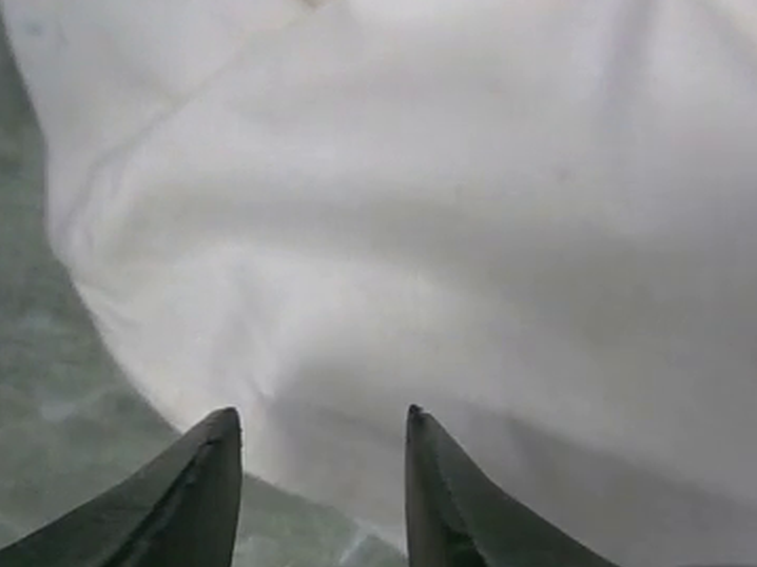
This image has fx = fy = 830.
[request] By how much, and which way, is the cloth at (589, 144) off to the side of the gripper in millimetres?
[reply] right: 48 mm
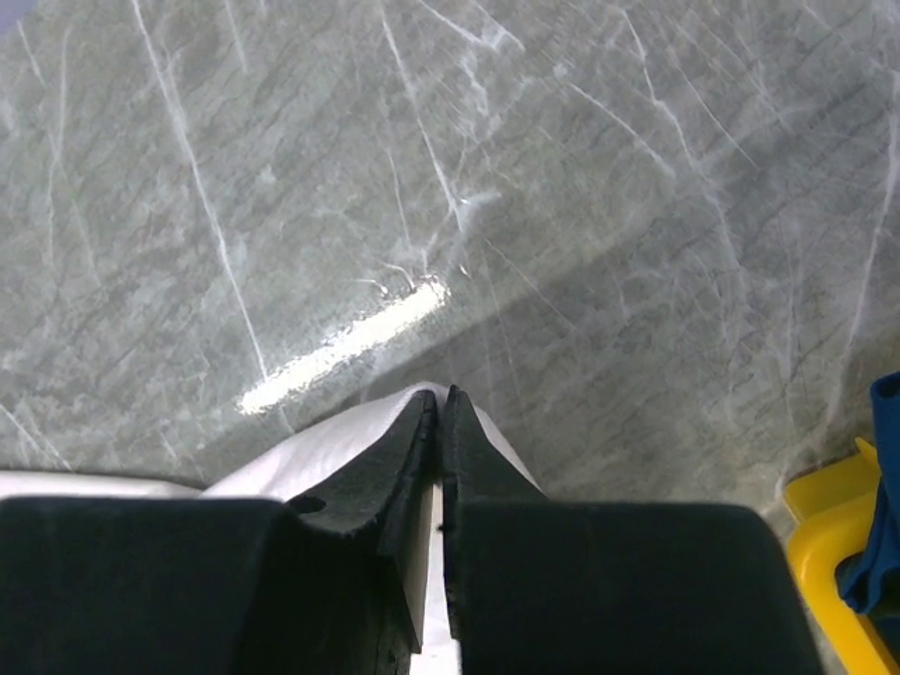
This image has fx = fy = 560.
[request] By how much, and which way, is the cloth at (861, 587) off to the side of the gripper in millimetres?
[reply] right: 134 mm
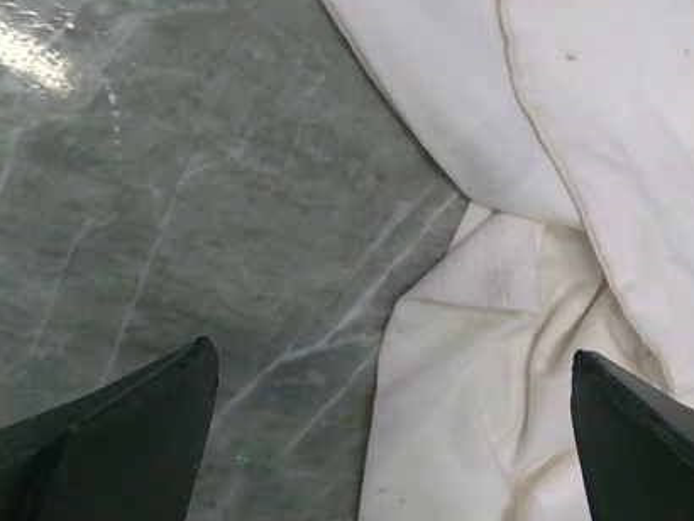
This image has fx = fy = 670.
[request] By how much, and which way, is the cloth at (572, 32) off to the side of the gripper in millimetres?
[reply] right: 72 mm
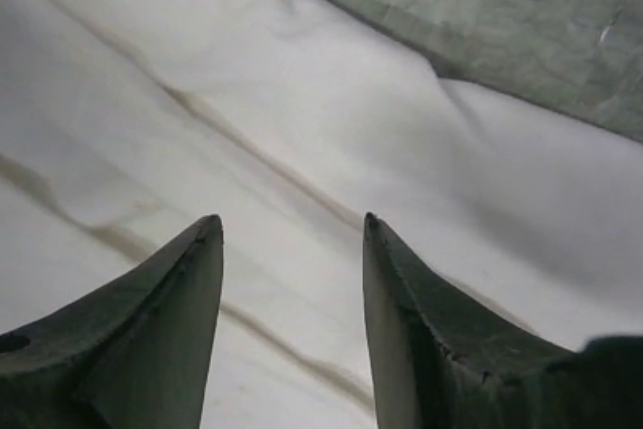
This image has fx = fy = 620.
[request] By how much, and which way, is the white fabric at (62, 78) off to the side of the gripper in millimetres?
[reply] left: 92 mm
